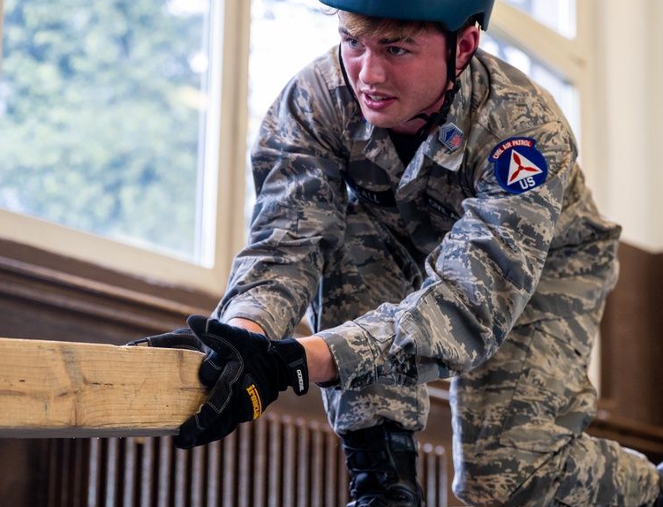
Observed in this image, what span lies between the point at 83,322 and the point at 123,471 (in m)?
0.37

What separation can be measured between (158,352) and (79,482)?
1207mm

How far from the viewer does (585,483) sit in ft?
6.64

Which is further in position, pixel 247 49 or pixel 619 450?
pixel 247 49

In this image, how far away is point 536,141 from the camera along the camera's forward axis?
1825 millimetres

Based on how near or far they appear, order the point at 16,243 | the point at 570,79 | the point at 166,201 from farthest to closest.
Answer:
the point at 570,79, the point at 166,201, the point at 16,243

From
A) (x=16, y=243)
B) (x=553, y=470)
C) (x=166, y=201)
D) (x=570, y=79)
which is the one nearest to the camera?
(x=553, y=470)

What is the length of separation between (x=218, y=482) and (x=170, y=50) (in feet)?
4.02

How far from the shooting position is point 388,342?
160 cm

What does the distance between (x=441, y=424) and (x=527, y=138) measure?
1885mm

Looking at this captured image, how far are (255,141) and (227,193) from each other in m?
1.22

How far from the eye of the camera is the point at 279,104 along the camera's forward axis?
202cm

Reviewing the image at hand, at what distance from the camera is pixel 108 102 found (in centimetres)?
301

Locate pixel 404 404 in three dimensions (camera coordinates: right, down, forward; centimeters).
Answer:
(13, 27, 199)

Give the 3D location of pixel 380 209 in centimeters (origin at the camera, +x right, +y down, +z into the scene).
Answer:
(9, -8, 207)

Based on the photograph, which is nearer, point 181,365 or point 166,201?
point 181,365

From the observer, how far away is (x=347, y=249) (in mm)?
2074

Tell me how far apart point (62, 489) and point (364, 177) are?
1.05m

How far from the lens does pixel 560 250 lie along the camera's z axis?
7.11ft

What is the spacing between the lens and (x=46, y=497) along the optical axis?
252 cm

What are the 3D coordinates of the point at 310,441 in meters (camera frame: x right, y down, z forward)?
(-0.06, 0.50, 3.04)

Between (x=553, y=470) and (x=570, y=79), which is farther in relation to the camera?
(x=570, y=79)

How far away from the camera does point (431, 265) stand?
177cm
